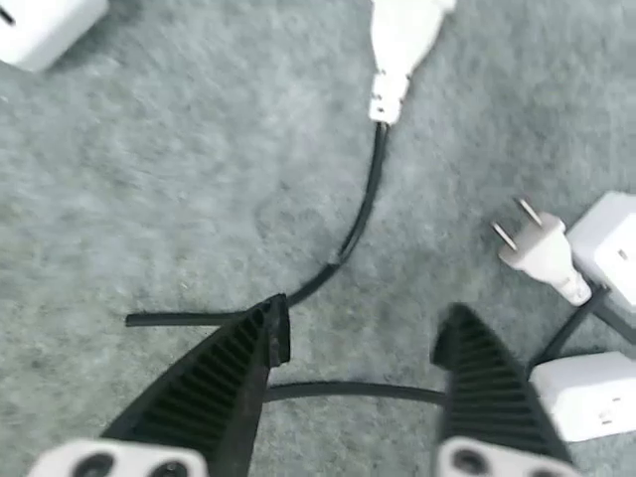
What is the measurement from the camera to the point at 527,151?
16.5 cm

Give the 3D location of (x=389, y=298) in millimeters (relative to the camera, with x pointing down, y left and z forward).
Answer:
(23, -24, 169)

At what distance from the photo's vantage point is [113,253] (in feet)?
0.481

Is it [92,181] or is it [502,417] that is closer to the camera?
[502,417]

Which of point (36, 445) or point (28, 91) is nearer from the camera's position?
point (28, 91)

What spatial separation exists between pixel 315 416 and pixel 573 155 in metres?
0.141

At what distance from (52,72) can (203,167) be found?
0.163 feet

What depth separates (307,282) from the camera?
0.530 feet

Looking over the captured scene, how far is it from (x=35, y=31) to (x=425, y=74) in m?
0.113

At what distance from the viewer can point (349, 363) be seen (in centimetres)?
17.3

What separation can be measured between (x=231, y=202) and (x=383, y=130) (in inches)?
2.22

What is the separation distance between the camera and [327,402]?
176 millimetres

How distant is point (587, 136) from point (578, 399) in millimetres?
100

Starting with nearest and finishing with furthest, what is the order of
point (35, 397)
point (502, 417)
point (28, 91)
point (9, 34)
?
point (502, 417) < point (9, 34) < point (28, 91) < point (35, 397)

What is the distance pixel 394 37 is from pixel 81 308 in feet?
0.442

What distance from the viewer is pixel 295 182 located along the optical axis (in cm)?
15.2

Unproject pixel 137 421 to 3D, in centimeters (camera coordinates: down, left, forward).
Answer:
(3.0, 3.1, 7.4)

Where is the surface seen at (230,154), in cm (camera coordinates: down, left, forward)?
(-2.7, 3.1, 14.5)

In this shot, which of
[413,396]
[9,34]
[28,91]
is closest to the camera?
[9,34]

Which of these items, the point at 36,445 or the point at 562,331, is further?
the point at 562,331

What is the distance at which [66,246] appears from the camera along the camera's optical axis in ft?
0.470

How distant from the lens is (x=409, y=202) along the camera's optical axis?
6.34 inches

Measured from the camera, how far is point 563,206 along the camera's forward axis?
174 mm
